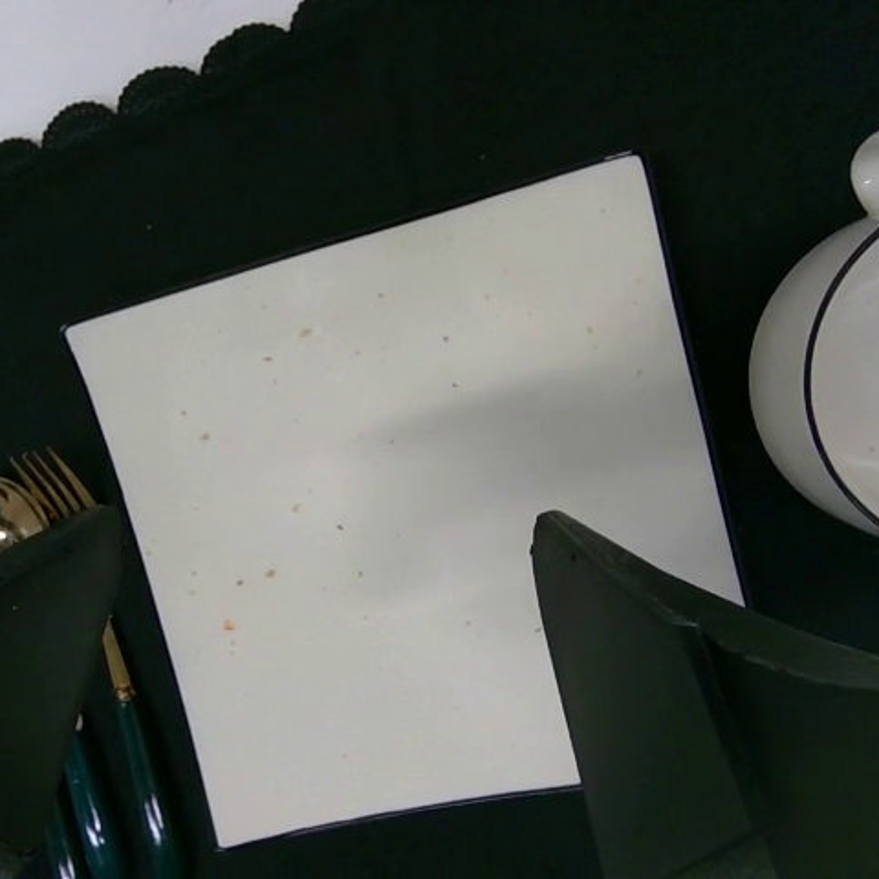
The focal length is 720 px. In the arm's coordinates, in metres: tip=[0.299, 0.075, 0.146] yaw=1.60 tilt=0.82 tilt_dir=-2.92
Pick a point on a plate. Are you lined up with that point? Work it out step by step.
Plate: pixel (409, 495)
Where the gripper would land if it went straight down: (404, 464)
Gap right in the picture ~ 0.002 m
Gap up in the picture ~ -0.011 m
Picture right, in the arm's axes = (cos(yaw), sin(yaw)) = (cos(1.60), sin(1.60)) = (-0.029, 1.000)
Picture up, in the arm's axes = (-sin(yaw), cos(yaw)) = (-1.000, -0.029)
Move = gap right * picture right + gap up * picture up = 0.002 * (-0.029, 1.000) + (-0.011) * (-1.000, -0.029) = (0.011, 0.002) m
Target = tip + move = (0.299, 0.075) + (0.011, 0.002) = (0.310, 0.077) m
Length of the move = sqrt(0.011**2 + 0.002**2) = 0.011 m
Lined up (within 0.02 m)? 0.011 < 0.02, so yes
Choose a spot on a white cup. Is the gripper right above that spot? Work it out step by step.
White cup: pixel (846, 367)
Where the gripper would land if it went straight down: (404, 464)
Gap right in the picture ~ 0.145 m
Gap up in the picture ~ 0.035 m
Picture right, in the arm's axes = (cos(yaw), sin(yaw)) = (cos(1.60), sin(1.60)) = (-0.029, 1.000)
Picture up, in the arm's axes = (-sin(yaw), cos(yaw)) = (-1.000, -0.029)
Move = gap right * picture right + gap up * picture up = 0.145 * (-0.029, 1.000) + 0.035 * (-1.000, -0.029) = (-0.039, 0.144) m
Target = tip + move = (0.299, 0.075) + (-0.039, 0.144) = (0.260, 0.219) m
Length of the move = sqrt((-0.039)**2 + 0.144**2) = 0.149 m
Lined up (within 0.02 m)? 0.149 >= 0.02, so no
